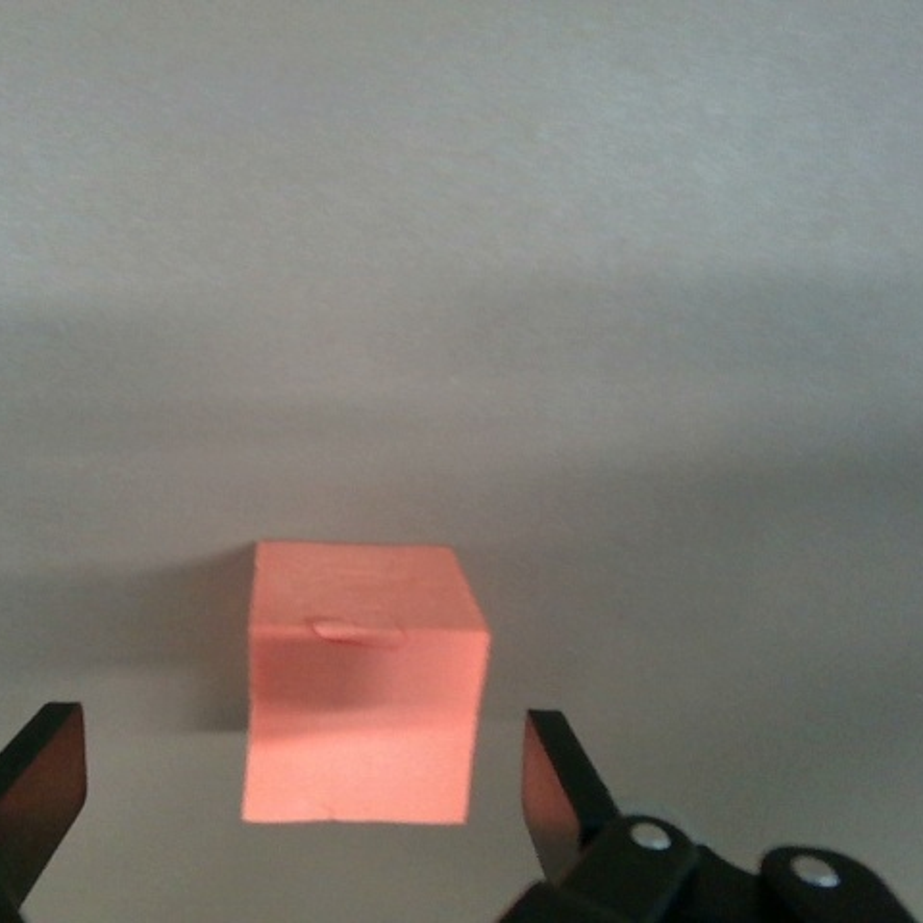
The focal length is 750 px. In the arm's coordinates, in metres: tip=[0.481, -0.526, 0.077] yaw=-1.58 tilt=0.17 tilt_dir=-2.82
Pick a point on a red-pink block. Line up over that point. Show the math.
Red-pink block: pixel (370, 639)
Where the gripper would land: (305, 694)
Gap right in the picture ≈ 0.017 m
Gap up in the picture ≈ 0.014 m
Picture right, in the arm's axes = (cos(yaw), sin(yaw)) = (cos(-1.58), sin(-1.58)) = (-0.009, -1.000)
Picture up, in the arm's axes = (-sin(yaw), cos(yaw)) = (1.000, -0.009)
Move = gap right × picture right + gap up × picture up = 0.017 × (-0.009, -1.000) + 0.014 × (1.000, -0.009) = (0.014, -0.017) m
Goal = tip + move = (0.481, -0.526) + (0.014, -0.017) = (0.495, -0.543) m
Length of the move = √(0.014² + (-0.017)²) = 0.022 m
Lined up already (within 0.02 m)? 0.022 ≥ 0.02, so no
